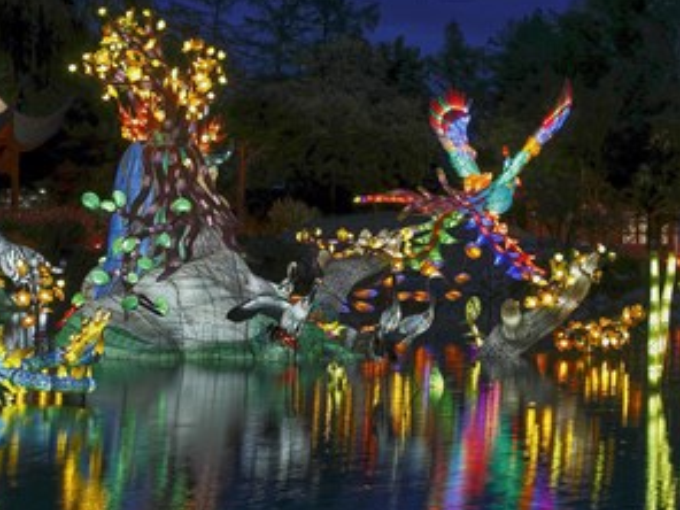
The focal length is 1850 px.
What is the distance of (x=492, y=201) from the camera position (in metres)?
26.5

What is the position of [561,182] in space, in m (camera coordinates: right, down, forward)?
(5.76, -1.88, 47.92)

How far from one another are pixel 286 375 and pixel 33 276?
11.4 ft

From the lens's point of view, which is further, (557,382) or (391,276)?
(391,276)

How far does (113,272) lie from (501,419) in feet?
23.0

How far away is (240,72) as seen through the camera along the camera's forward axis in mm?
58505

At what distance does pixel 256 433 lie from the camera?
1674cm

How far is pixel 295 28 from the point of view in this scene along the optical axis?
74.9m

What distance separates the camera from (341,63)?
58488 mm

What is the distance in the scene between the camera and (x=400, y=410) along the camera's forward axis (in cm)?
1878

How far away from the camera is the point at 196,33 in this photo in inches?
2100

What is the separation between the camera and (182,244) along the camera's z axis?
81.1ft

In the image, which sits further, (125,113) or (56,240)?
(56,240)

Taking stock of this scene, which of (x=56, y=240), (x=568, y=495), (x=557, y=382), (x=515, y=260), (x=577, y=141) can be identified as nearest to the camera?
(x=568, y=495)

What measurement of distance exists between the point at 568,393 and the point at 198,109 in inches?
285

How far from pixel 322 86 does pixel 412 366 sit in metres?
33.0

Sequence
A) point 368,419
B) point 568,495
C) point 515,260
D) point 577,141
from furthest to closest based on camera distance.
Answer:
point 577,141 > point 515,260 > point 368,419 > point 568,495

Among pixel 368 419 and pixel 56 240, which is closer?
pixel 368 419

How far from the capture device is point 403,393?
2047 cm

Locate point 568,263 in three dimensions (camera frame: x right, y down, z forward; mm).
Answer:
(3184, 112, 25718)

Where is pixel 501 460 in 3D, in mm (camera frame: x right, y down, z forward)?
(1308, 1661, 14947)

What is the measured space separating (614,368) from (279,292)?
14.8ft

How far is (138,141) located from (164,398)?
5.95 m
